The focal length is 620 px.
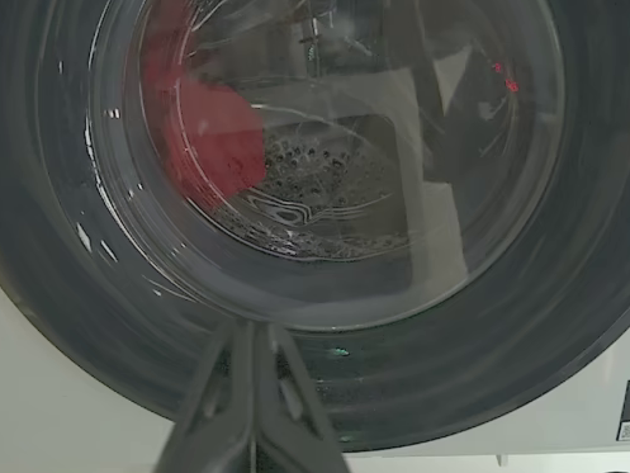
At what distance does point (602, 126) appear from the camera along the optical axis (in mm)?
348

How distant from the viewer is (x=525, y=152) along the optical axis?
1.263 ft

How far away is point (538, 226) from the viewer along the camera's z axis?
0.384 m

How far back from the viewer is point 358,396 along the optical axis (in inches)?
16.28

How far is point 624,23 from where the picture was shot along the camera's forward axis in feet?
1.039

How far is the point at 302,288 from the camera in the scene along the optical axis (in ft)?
1.413

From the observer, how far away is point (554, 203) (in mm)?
377
